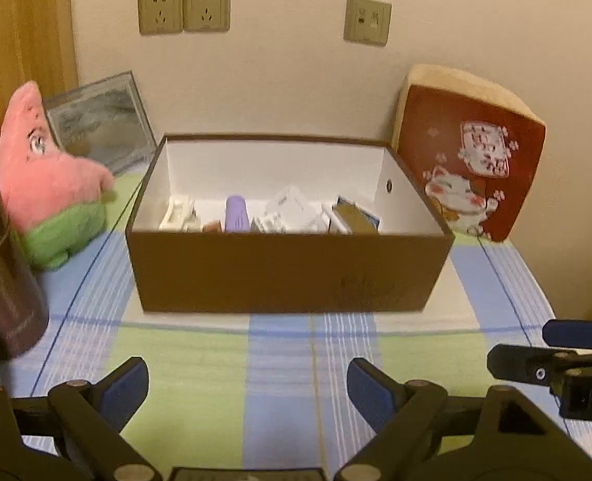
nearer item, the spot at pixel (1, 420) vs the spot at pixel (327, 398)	the spot at pixel (1, 420)
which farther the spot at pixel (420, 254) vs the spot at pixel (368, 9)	the spot at pixel (368, 9)
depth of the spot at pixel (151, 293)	39.7 centimeters
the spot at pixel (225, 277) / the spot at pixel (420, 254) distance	21.0 centimeters
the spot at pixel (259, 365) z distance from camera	38.3 centimeters
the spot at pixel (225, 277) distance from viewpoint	39.2 centimeters
